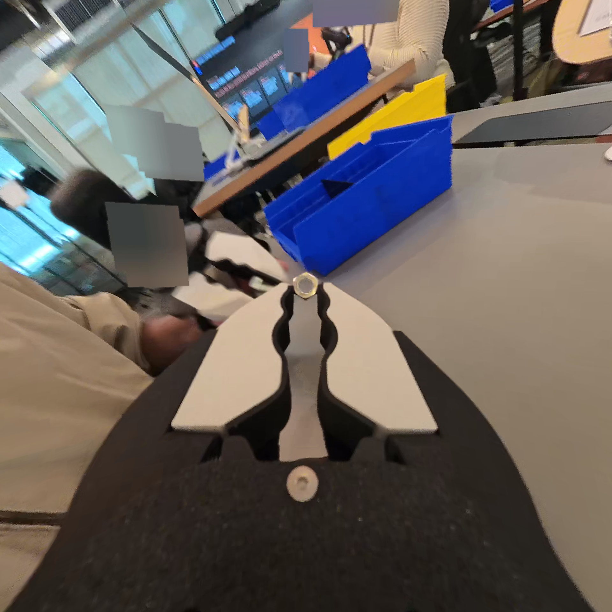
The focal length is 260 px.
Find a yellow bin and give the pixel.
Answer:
(397, 122)

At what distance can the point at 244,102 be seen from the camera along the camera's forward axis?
3.224 metres

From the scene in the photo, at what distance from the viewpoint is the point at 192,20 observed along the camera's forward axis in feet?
11.902

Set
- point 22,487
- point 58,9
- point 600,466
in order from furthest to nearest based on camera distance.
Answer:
point 58,9, point 22,487, point 600,466

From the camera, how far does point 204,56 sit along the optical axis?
2.929 meters

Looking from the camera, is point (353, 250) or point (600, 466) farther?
point (353, 250)

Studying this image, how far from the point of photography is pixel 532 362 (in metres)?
0.193

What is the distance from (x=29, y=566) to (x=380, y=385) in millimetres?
263

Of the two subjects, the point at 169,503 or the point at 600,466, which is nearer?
the point at 169,503

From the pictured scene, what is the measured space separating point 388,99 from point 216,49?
11.002 ft

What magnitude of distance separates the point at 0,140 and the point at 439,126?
531.0 cm

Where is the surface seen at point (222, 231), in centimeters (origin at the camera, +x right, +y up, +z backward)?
(-7.1, 6.3, -21.8)

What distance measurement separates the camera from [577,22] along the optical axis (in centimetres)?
25.1

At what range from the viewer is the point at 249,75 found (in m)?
3.111

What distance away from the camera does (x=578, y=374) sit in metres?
0.175

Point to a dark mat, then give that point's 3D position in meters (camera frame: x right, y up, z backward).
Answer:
(546, 126), at (0.387, 0.290, -0.413)

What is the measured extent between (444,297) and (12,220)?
5254 mm

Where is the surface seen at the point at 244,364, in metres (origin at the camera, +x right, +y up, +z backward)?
(-0.019, -0.018, -0.080)

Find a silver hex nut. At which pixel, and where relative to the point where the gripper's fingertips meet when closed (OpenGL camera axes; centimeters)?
[305, 286], offset (0.0, 0.1, 0.2)

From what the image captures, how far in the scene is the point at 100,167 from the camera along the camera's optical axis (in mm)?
4036
